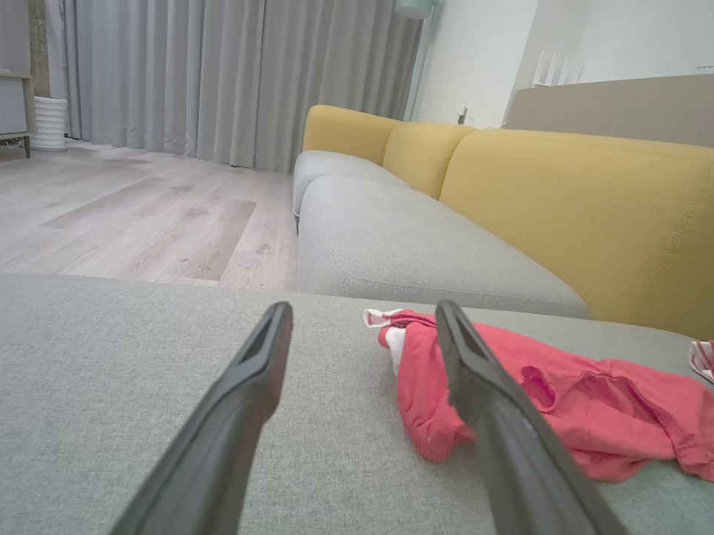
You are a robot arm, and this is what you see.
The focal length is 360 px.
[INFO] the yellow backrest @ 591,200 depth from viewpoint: 0.825 meters
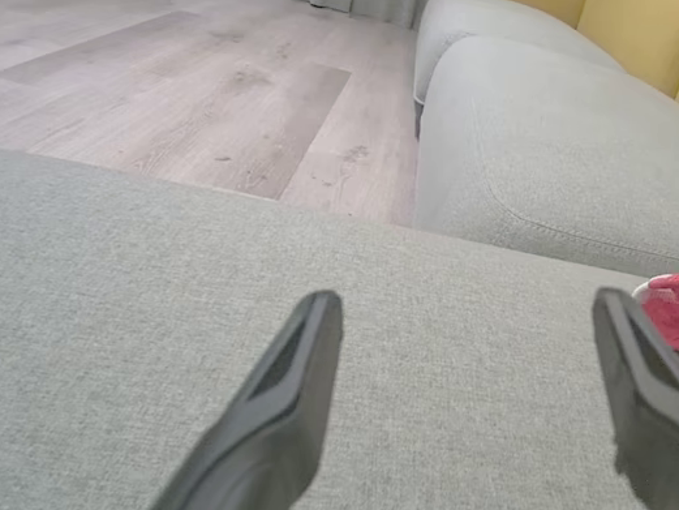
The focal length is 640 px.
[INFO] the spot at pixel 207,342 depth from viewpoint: 0.276 meters
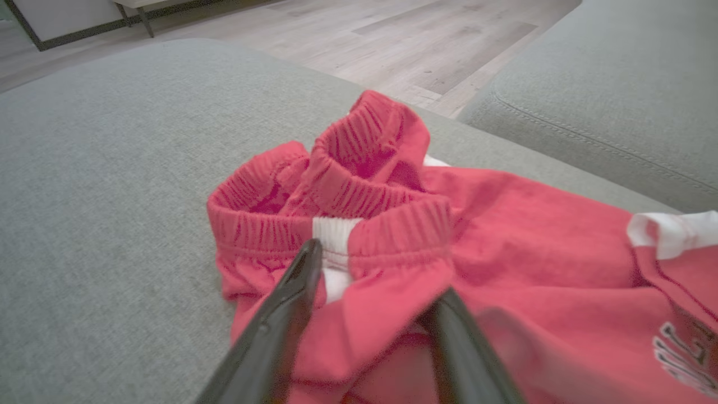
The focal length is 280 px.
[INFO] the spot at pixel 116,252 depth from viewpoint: 0.133 meters
